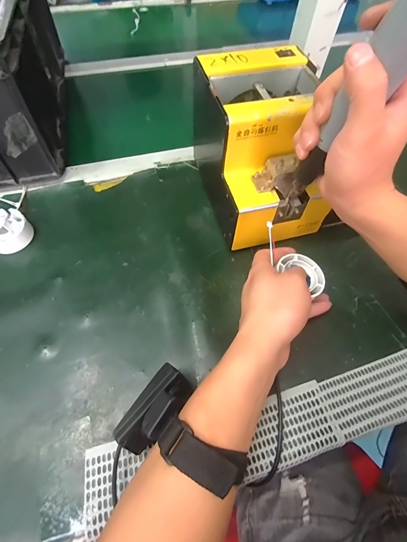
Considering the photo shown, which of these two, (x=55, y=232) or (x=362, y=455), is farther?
(x=362, y=455)

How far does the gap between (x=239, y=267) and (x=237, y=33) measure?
93.9cm

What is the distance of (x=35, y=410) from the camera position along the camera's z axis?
0.855 ft

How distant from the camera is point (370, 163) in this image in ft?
0.676

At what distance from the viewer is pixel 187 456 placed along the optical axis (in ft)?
0.604

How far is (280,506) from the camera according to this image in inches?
14.29

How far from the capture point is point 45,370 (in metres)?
0.278

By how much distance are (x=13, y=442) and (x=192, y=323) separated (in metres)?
0.191

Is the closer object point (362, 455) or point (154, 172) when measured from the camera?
point (154, 172)

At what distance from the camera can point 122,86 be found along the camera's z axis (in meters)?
0.630

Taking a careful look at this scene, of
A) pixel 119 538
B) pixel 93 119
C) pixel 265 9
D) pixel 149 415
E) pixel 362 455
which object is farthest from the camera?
pixel 265 9

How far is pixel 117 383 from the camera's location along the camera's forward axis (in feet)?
0.899

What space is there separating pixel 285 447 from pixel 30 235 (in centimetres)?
37.8

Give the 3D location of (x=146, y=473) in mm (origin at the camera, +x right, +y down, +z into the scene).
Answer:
(-39, 138, 188)

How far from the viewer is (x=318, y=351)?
0.293 m

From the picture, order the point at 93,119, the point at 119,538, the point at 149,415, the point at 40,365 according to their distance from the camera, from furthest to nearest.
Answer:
the point at 93,119, the point at 40,365, the point at 149,415, the point at 119,538

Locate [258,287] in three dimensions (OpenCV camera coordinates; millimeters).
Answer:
(48, 14, 241)

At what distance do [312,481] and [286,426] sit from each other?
0.196m

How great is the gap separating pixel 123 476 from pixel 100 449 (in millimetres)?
31

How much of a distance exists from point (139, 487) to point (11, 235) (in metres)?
0.317

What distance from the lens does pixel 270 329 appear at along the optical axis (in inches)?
8.55

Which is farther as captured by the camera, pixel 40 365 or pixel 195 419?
pixel 40 365

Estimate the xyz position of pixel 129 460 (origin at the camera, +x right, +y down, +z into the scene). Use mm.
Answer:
(-64, 166, 242)
